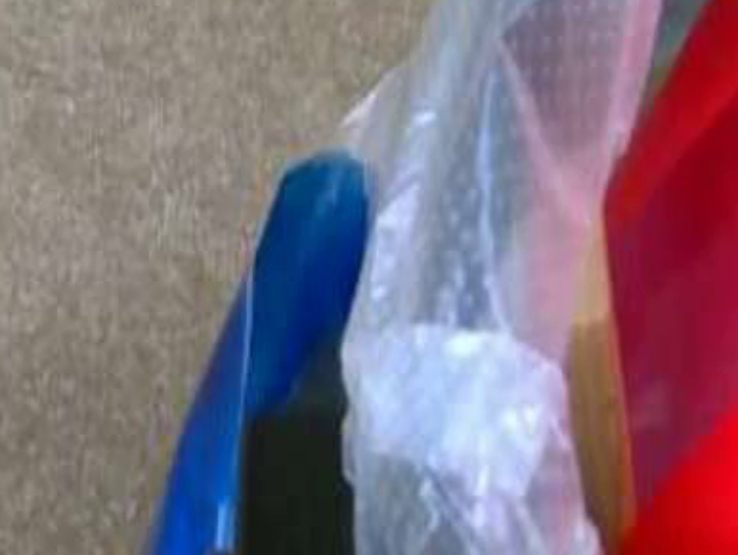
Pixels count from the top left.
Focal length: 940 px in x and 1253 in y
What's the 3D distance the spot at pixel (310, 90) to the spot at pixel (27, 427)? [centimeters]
It's about 17.9cm.

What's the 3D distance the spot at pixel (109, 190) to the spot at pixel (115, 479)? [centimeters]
It's about 9.7cm.

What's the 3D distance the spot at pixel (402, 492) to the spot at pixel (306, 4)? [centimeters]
It's about 38.3cm.

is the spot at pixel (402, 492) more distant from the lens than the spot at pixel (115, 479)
nope

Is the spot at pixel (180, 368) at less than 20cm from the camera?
nope

